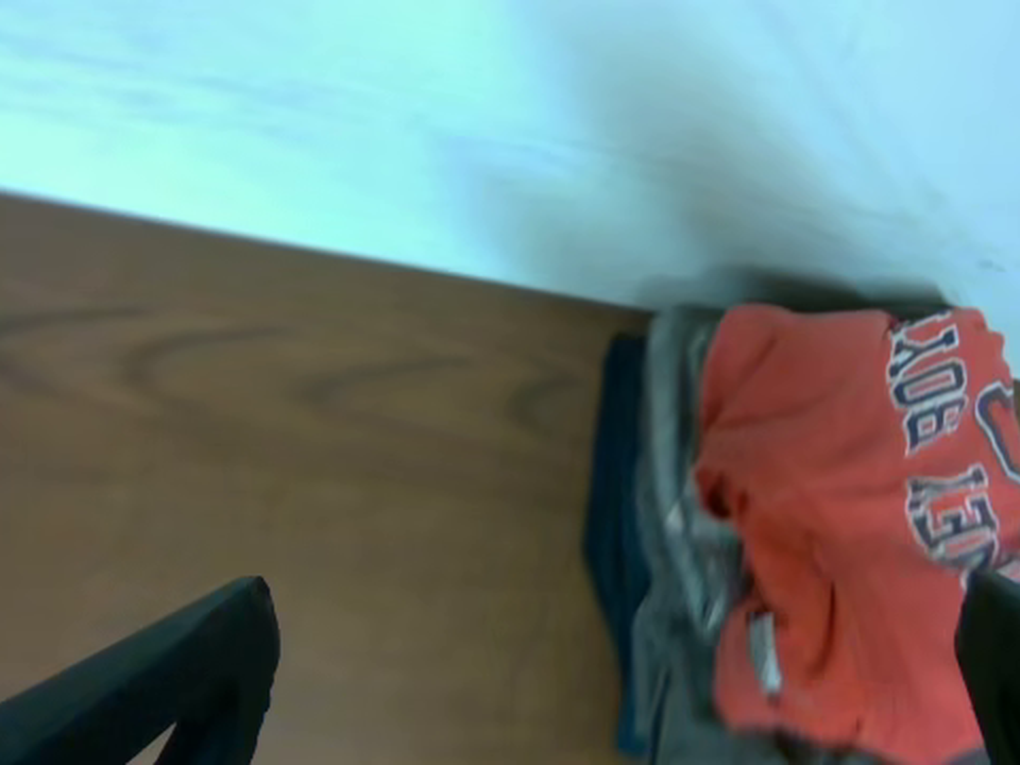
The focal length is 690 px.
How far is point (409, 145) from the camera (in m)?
0.38
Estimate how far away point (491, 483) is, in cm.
45.1
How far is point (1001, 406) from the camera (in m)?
0.38
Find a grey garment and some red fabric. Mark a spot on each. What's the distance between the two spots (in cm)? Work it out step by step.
Grey garment: pixel (700, 542), depth: about 38.0 cm
Red fabric: pixel (819, 381), depth: about 35.7 cm
Offset in the image plane: about 10.7 cm
Depth offset = 38.0 - 35.7 = 2.3 cm
Distance = sqrt(offset in the image plane^2 + depth offset^2) = sqrt(10.7^2 + 2.3^2) = 10.9 cm
